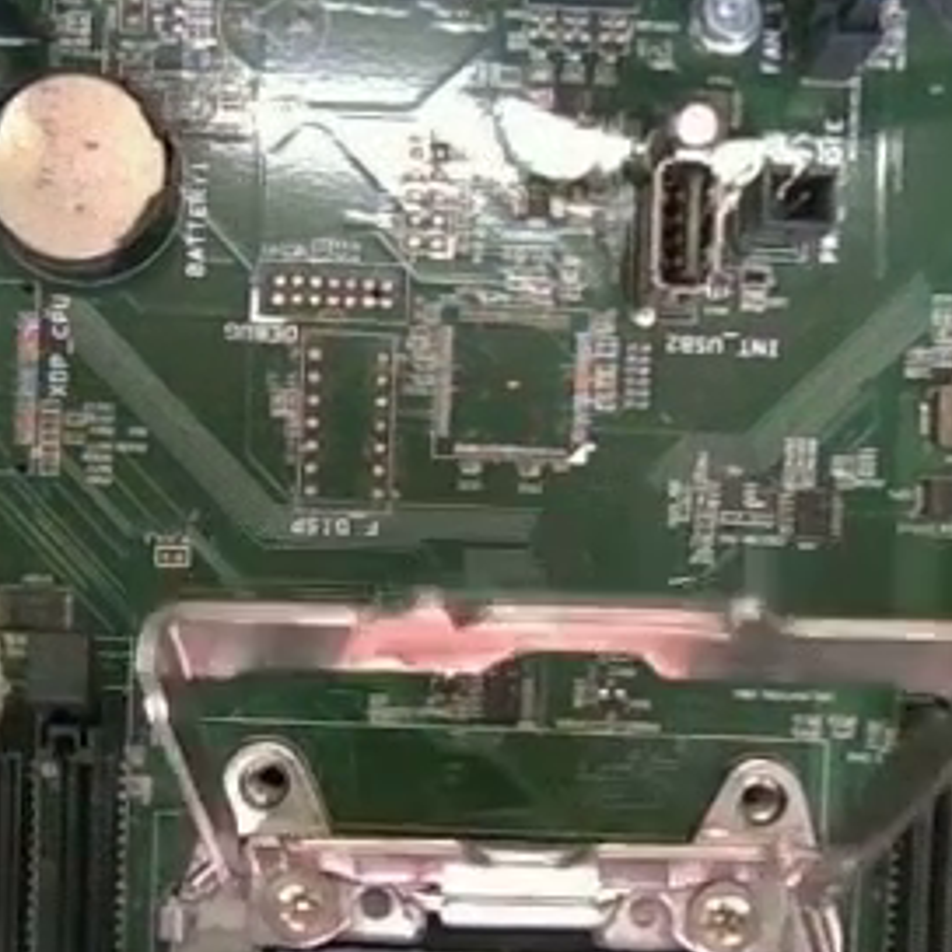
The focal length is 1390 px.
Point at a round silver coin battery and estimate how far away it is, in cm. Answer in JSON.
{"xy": [82, 173], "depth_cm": 15.0}
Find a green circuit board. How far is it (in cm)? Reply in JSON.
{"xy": [393, 393], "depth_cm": 15.8}
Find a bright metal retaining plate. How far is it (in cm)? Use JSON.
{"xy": [530, 642], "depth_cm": 15.9}
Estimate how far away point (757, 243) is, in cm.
15.8
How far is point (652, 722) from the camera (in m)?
0.160
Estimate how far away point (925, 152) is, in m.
0.158
